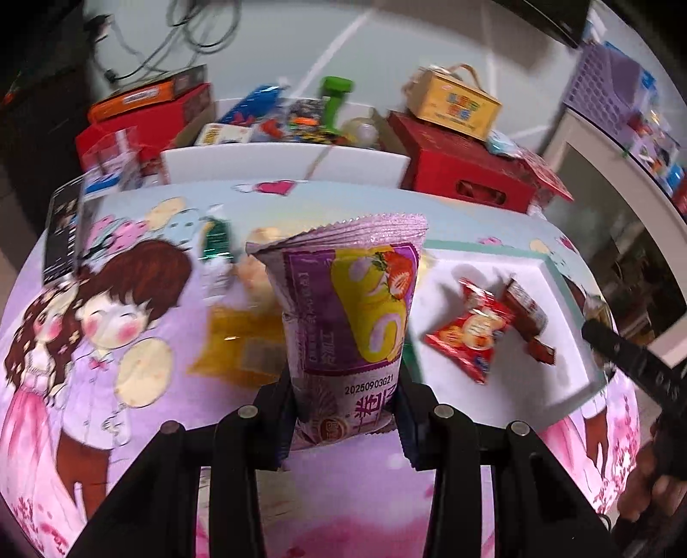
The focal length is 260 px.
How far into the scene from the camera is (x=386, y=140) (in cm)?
47.4

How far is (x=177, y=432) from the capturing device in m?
0.064

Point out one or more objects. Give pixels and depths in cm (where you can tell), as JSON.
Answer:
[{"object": "purple cake-roll packet", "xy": [348, 310], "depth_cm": 7.7}, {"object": "table stand red boxes", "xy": [463, 168], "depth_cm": 43.9}, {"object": "yellow carry box", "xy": [454, 103], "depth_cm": 45.8}, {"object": "white shelf", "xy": [618, 150]}, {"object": "yellow packet", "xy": [241, 343]}]

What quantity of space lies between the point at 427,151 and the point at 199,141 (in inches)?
16.82

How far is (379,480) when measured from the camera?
0.547 ft

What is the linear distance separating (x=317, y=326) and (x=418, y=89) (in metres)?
0.663

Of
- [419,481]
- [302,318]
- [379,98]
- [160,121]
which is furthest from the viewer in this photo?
[379,98]

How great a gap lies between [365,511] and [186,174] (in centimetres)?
49.6

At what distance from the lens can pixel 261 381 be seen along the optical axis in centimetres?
18.0

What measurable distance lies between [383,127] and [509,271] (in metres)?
0.402

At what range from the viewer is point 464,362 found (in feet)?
0.729

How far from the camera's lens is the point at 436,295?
27.8cm

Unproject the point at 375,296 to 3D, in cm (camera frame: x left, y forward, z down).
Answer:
(-1.0, 7.8, 0.0)

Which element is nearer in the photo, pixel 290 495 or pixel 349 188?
pixel 290 495

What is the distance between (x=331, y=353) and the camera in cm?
8.0

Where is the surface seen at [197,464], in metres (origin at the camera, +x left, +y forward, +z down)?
(0.047, 0.063, 0.055)

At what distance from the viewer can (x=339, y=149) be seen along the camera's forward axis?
1.192 ft

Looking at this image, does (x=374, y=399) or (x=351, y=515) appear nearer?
(x=374, y=399)
